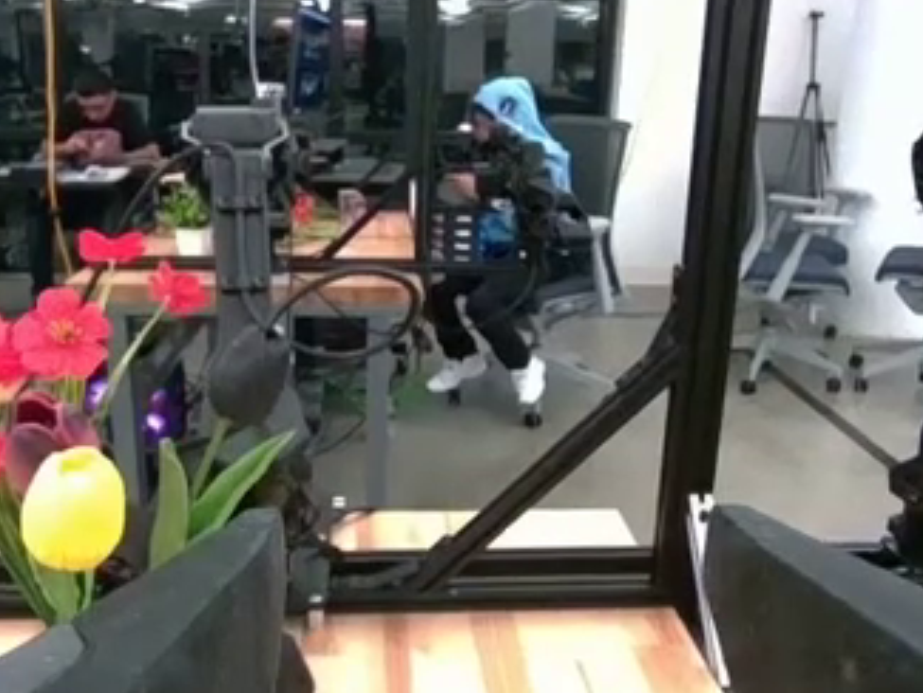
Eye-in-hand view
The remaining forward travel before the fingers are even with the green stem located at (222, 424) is 40.5 centimeters.
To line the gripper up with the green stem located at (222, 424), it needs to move 12.8 centimeters left.
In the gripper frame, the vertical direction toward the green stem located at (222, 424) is down.
